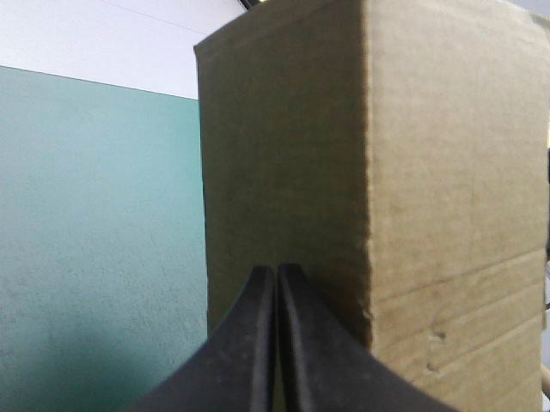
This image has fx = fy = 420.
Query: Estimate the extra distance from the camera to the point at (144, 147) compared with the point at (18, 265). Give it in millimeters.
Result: approximately 229 mm
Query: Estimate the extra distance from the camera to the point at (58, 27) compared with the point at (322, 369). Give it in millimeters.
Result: approximately 653 mm
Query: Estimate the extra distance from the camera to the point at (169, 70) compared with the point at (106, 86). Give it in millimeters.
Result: approximately 176 mm
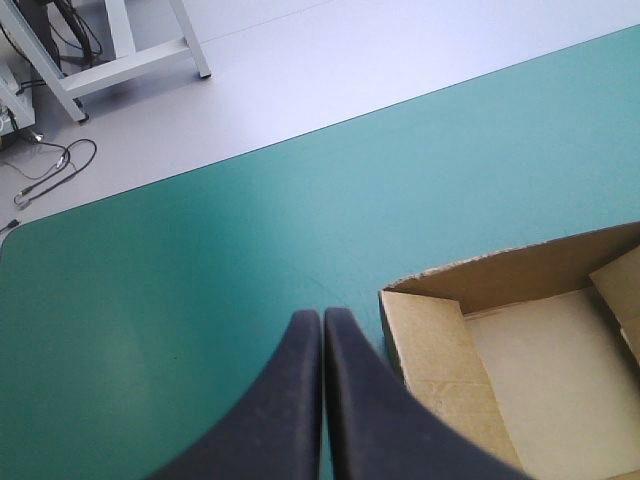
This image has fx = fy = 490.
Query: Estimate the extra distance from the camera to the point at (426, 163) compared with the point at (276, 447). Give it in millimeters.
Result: approximately 583 mm
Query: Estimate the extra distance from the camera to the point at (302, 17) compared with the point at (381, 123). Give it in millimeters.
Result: approximately 1171 mm
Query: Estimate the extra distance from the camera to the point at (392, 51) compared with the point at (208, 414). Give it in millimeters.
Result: approximately 1159 mm
